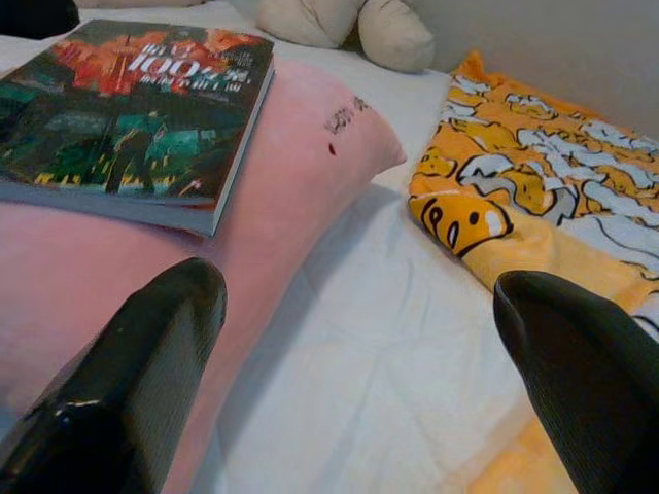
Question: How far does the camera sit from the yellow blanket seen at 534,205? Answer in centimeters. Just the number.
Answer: 54.0

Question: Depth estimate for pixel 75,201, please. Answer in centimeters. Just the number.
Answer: 19.3

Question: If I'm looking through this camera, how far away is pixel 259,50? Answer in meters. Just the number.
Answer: 0.313

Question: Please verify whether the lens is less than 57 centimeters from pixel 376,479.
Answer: Yep

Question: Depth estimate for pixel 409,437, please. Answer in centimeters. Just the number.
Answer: 25.4

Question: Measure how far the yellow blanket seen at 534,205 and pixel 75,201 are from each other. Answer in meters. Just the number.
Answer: 0.517

